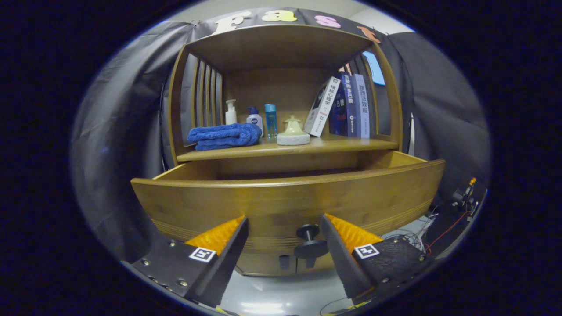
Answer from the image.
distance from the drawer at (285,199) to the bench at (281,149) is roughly 15.0 cm
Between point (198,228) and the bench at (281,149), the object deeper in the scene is the bench at (281,149).
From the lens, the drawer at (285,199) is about 13.8 cm away.
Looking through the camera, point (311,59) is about 41.5 cm away.
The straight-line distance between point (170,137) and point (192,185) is 20.2 cm.
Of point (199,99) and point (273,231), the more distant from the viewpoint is point (199,99).
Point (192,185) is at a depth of 13.4 cm.
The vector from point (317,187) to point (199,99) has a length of 45.1 cm.
